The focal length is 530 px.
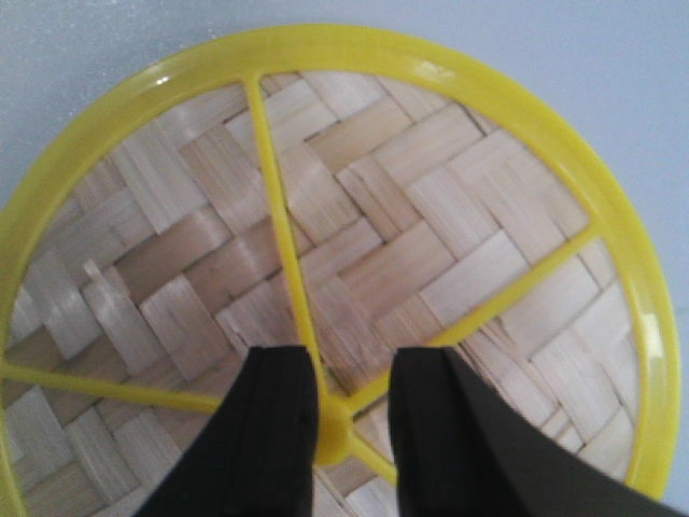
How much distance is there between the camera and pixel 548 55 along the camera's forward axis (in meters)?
0.18

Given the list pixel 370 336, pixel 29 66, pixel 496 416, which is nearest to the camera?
pixel 496 416

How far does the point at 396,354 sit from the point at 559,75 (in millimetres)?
121

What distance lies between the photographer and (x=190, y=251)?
146 millimetres

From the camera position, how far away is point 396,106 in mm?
154

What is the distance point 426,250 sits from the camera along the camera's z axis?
147 millimetres

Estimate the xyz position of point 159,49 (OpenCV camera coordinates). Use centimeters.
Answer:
(-5.8, -6.3, 17.2)

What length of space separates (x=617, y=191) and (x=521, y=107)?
39mm

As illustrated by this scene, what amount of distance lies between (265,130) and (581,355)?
0.368 feet

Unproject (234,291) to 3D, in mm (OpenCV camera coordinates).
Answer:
(-29, 12, 143)

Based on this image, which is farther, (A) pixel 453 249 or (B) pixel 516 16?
(B) pixel 516 16

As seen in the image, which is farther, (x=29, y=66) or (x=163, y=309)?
(x=29, y=66)

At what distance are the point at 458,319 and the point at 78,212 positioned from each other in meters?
0.11

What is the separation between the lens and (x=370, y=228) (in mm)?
146

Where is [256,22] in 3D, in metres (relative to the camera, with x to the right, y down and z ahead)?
(-0.027, -0.073, 0.173)

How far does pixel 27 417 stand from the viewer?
0.15 metres

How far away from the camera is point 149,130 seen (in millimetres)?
152

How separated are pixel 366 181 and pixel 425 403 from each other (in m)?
0.07

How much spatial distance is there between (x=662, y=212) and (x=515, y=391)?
8.6 centimetres

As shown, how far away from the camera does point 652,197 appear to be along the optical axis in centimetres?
18.1

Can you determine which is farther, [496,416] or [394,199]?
[394,199]

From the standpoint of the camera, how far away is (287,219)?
0.15 meters

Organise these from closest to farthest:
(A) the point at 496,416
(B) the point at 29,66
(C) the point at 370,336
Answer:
1. (A) the point at 496,416
2. (C) the point at 370,336
3. (B) the point at 29,66
